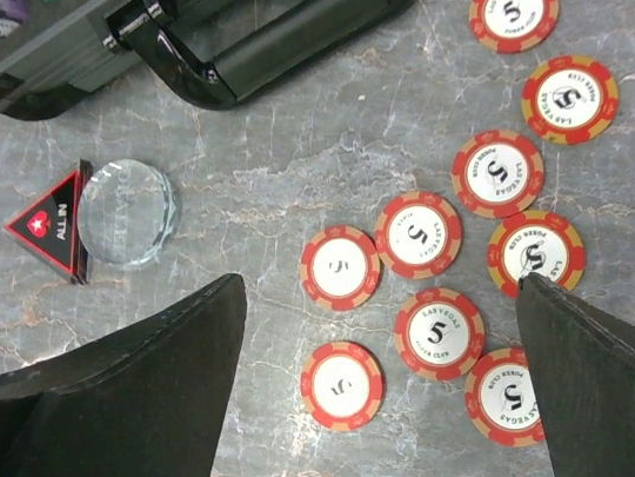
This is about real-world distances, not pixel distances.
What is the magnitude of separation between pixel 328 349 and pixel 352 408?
0.03 metres

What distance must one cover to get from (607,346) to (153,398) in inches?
3.20

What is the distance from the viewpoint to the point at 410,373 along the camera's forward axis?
22.4cm

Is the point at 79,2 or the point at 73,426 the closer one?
the point at 73,426

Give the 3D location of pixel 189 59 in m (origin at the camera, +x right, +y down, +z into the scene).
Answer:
(-0.060, -0.086, 0.251)

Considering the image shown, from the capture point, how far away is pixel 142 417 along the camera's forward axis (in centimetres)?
9.2

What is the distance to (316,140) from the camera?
0.25m

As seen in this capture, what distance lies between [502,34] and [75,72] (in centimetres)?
21.2

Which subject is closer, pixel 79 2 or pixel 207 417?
pixel 207 417

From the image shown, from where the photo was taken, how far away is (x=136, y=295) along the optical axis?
28.7cm

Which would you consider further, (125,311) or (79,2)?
(125,311)

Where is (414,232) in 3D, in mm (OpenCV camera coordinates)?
(44, -3, 227)

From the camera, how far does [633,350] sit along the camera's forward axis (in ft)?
0.27

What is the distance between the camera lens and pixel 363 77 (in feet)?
0.81

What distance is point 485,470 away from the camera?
0.21 m

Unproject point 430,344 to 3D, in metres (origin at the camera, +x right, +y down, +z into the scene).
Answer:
(0.050, 0.046, 0.220)

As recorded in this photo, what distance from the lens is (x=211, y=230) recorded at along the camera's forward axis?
0.895 feet

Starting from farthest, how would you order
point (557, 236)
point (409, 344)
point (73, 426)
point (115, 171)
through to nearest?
point (115, 171), point (409, 344), point (557, 236), point (73, 426)

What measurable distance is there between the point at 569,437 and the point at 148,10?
0.23 m

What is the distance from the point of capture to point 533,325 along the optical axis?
0.13 meters

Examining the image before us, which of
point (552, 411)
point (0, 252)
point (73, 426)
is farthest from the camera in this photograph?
point (0, 252)

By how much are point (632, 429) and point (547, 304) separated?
1.67 inches

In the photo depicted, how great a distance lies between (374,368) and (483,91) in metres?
0.14
